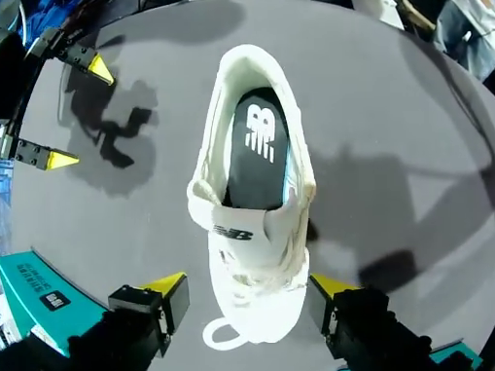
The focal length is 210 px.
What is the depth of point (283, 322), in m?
0.181
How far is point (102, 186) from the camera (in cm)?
25.9
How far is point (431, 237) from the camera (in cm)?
21.8
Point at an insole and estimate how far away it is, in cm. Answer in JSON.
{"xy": [260, 139], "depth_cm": 19.6}
